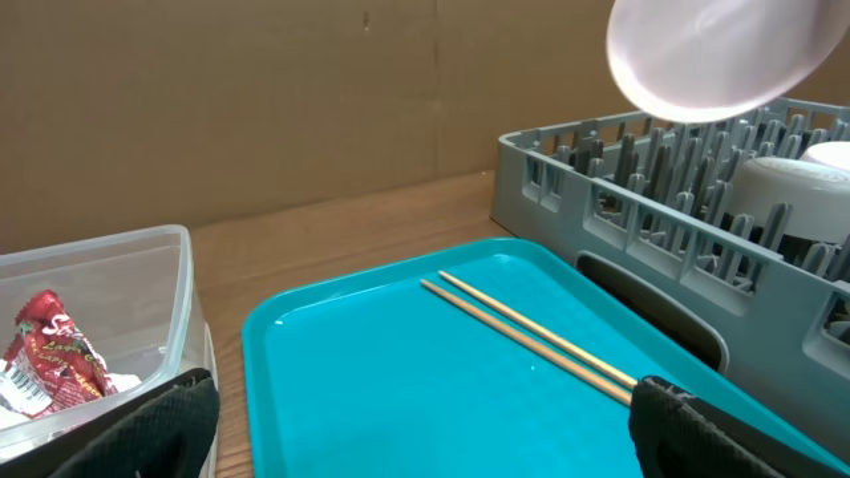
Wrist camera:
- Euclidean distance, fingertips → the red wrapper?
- 262 mm
